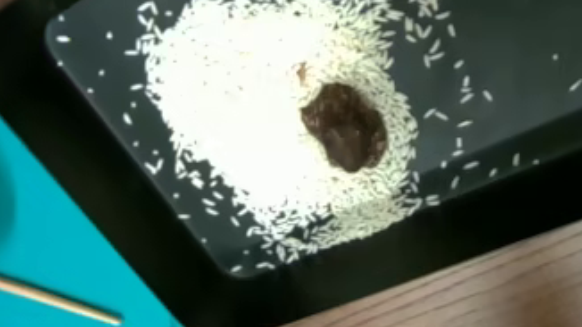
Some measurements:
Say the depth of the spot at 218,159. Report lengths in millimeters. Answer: 297
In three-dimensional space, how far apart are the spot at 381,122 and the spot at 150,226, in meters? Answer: 0.133
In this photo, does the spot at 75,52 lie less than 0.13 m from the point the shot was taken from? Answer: Nope
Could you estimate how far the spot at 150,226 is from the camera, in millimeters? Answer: 312
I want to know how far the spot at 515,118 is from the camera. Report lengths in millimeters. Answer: 254
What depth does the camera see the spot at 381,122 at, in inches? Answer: 10.5
